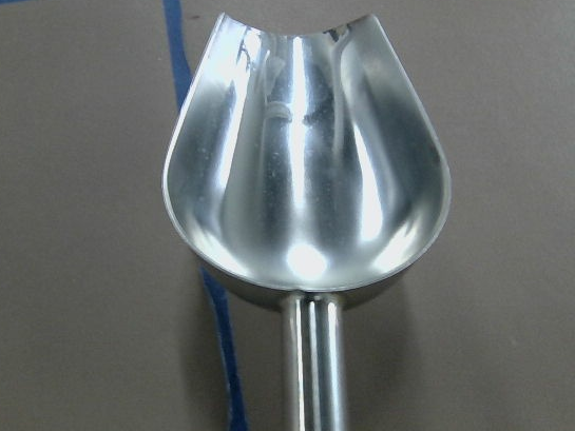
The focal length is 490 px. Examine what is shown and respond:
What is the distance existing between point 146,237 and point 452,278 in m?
0.14

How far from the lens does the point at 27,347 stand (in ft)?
0.68

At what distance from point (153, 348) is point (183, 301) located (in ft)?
0.08

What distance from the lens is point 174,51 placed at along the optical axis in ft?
0.89

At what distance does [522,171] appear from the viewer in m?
0.25

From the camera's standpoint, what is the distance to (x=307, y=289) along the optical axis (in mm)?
126

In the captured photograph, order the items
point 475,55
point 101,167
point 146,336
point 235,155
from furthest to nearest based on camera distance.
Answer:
point 475,55 → point 101,167 → point 146,336 → point 235,155

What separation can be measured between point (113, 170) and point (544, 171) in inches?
8.46

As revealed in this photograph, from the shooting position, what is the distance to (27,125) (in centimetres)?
24.9

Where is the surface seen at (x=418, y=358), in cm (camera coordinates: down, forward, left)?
(6.1, 21.0, -5.6)

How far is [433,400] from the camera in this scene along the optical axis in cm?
20.4

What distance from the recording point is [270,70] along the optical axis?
0.664ft

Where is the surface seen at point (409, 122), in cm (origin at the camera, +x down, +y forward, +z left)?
(-3.5, 18.3, -4.5)

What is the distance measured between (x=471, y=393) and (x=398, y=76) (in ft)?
0.44

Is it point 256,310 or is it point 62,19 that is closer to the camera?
point 256,310

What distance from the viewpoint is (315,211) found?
17.9 centimetres

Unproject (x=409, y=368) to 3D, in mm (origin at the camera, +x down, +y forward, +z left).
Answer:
(65, 208, -52)

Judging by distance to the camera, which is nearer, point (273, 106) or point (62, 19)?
point (273, 106)

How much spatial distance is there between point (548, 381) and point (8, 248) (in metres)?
0.25

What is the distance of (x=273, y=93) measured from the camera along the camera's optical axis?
7.84 inches

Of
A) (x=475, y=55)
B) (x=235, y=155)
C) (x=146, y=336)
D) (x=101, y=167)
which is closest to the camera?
(x=235, y=155)

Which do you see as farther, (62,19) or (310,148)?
(62,19)

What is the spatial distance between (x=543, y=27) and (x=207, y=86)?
0.21 m
